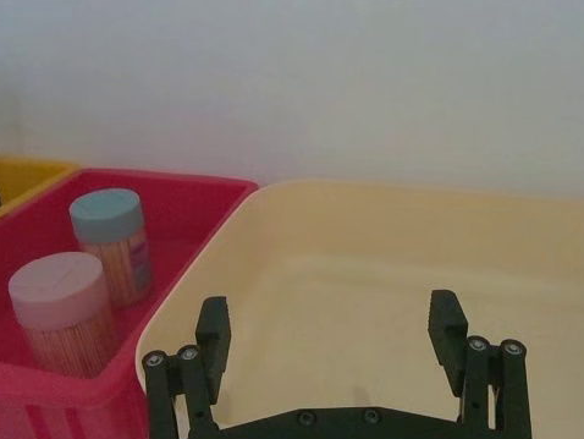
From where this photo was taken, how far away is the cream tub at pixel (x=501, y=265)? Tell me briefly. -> Roughly 38.6 centimeters from the viewpoint.
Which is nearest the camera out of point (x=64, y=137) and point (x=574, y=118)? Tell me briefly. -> That's point (x=574, y=118).
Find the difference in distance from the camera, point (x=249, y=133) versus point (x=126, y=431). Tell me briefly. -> Point (x=249, y=133) is 17.9 centimeters farther back.
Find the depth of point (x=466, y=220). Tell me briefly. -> 38.2 centimeters or so.
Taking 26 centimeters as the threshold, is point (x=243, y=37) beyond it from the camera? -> yes
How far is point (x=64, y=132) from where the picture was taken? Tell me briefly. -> It's roughly 46.8 centimeters from the lens.
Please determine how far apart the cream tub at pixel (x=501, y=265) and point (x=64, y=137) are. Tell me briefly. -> roughly 41.9 centimeters
